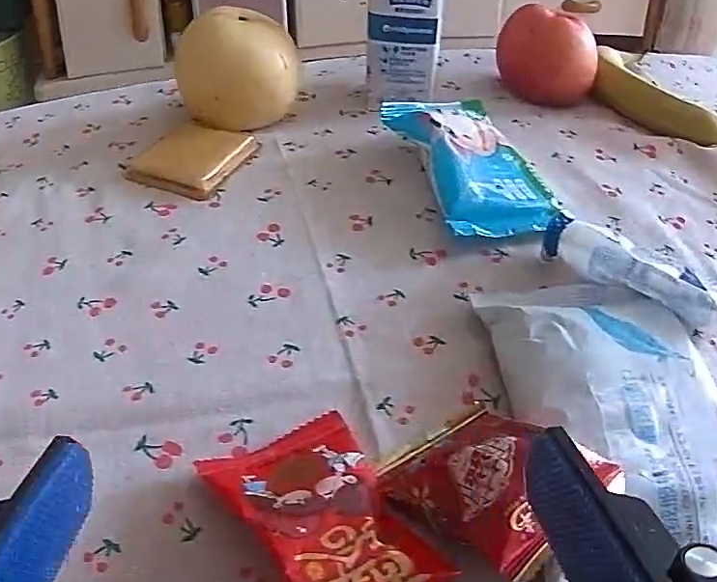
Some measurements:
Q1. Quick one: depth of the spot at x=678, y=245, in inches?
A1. roughly 11.5 in

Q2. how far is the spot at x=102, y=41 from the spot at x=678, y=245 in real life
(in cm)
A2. roughly 129.9 cm

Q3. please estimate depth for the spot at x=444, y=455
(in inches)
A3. roughly 6.9 in

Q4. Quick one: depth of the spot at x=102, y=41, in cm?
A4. roughly 118.9 cm

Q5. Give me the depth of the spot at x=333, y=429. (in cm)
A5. roughly 20.0 cm

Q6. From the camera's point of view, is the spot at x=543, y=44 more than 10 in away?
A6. yes

